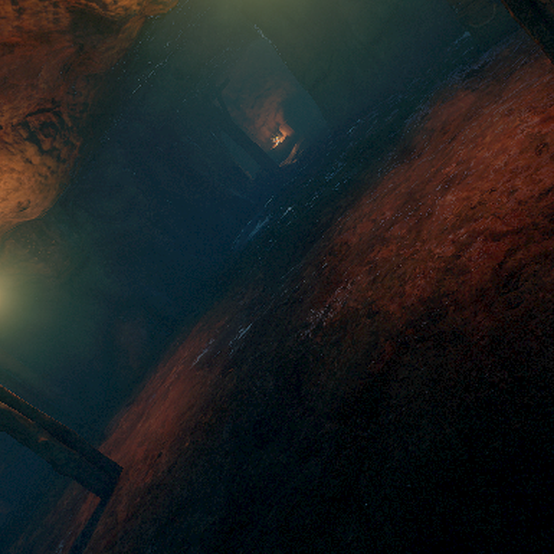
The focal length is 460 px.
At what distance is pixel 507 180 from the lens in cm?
461

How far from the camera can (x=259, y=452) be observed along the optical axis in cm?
480

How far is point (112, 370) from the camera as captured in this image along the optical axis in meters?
13.2

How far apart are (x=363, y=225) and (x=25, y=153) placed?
6379mm

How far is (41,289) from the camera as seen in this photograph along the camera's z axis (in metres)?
13.2

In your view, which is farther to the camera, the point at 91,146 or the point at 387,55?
the point at 387,55

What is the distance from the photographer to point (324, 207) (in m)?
9.04

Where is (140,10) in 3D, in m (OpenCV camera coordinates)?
(-2.06, -4.01, 6.80)

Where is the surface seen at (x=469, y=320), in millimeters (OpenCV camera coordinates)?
(1552, 345, 3742)

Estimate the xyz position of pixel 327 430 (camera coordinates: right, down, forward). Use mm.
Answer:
(445, 1368, 4146)

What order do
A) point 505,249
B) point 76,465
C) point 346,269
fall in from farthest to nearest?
point 76,465, point 346,269, point 505,249

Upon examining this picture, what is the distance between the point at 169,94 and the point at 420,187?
10.7 meters

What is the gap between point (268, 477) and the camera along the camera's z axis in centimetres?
434

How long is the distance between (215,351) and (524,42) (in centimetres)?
714

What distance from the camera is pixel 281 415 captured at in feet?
16.5

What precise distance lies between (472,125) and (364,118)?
677 cm

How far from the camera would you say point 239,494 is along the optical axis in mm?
4512

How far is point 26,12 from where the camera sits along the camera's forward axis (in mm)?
5591

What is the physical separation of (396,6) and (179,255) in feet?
31.3

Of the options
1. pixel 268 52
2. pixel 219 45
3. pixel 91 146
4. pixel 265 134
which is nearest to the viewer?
pixel 91 146

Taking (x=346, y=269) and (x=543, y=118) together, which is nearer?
(x=543, y=118)

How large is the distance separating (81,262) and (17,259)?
5.71 ft

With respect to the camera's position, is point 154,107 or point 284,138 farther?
point 284,138
